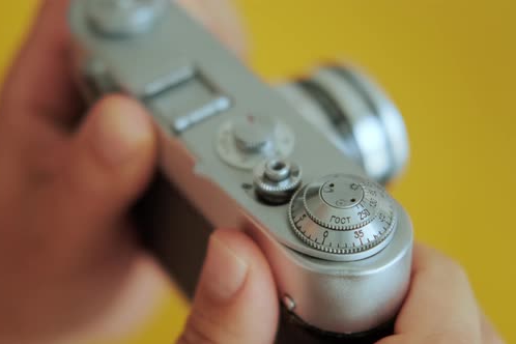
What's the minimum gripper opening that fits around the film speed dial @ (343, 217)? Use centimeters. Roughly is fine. My estimate is 2cm.
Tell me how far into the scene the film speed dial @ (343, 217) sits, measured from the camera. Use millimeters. Maybe 239mm.
